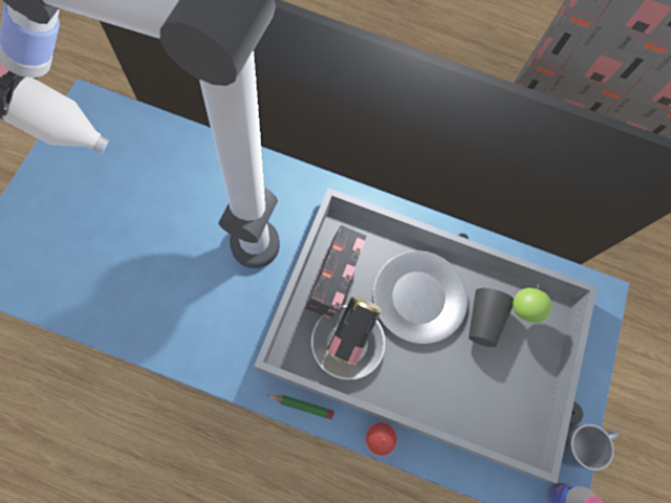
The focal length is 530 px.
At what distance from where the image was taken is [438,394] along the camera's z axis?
1.086m

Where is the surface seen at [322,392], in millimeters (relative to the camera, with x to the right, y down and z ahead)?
(-25, 265, 1001)

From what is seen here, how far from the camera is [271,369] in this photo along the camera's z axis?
1.008 meters

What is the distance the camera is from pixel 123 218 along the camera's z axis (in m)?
1.160

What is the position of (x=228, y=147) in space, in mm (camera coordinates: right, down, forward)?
(-140, -136, 694)

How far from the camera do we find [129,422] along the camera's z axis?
180.6cm

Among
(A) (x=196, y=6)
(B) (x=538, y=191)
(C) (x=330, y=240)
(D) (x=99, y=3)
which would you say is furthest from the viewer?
(B) (x=538, y=191)

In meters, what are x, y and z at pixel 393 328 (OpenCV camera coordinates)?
(0.121, 0.160, 1.106)

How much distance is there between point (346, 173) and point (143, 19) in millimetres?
1009

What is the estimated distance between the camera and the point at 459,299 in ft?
3.738

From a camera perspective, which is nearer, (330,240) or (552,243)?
(330,240)

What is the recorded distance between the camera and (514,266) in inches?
44.56

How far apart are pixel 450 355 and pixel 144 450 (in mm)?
1192

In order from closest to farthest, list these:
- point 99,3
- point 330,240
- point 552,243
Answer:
point 99,3
point 330,240
point 552,243

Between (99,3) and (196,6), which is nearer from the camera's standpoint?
(196,6)

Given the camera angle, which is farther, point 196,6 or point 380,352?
point 380,352

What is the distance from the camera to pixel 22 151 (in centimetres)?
209.3

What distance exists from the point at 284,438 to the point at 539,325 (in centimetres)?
103.3

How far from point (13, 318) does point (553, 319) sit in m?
1.775

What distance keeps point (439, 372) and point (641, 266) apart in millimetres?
1450

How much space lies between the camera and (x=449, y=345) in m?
1.120

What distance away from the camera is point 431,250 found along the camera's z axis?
1185 mm

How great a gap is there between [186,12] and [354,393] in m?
0.800
